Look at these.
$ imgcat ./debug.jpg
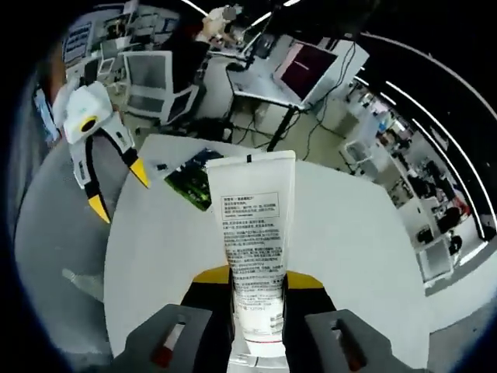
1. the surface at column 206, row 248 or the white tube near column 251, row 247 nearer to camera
The white tube near column 251, row 247, by the look of it.
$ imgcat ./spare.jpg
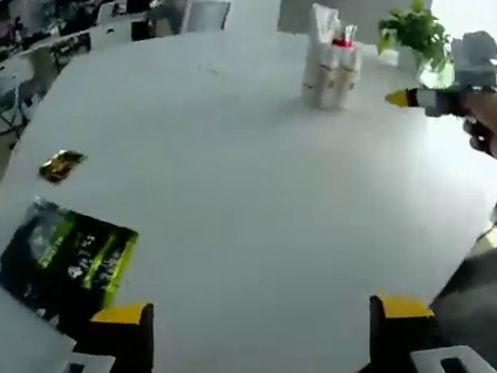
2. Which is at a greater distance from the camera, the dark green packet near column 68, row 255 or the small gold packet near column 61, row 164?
The small gold packet is more distant.
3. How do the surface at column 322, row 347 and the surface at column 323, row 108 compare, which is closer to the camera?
The surface at column 322, row 347 is nearer.
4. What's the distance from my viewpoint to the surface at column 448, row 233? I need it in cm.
23.4 cm or so.
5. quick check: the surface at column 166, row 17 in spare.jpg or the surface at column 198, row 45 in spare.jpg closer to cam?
The surface at column 198, row 45 in spare.jpg is in front.
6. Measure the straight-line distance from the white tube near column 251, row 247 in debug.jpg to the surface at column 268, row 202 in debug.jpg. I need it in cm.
Close to 2.8 cm.
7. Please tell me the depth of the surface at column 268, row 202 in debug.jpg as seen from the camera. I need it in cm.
Close to 8.3 cm.
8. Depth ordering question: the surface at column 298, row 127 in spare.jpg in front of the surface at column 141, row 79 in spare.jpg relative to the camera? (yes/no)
Yes.
